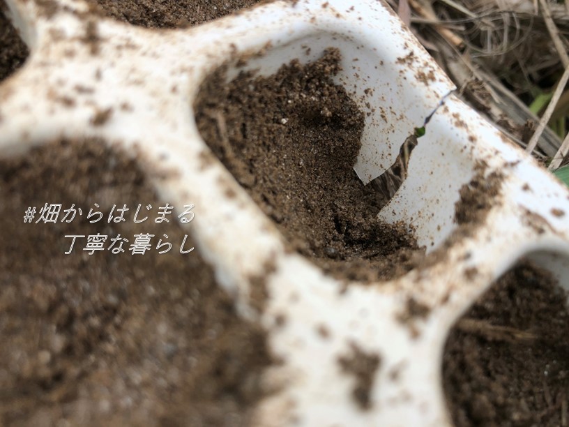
**how far is it the thin twig seen at (x=495, y=331) to the point at (x=413, y=362)**
about 1.9 cm

**Work out how far the point at (x=344, y=63) is from the camera's viewpoint.**
about 15.3 cm

**What distance is the thin twig seen at (x=495, y=331) from the camera at?**
about 12.9 cm

**Which is nearer to us in this shot, the point at (x=292, y=85) or the point at (x=413, y=362)?**
the point at (x=413, y=362)

**Estimate how far from the lens the point at (x=11, y=218) is.**
about 12.6 cm

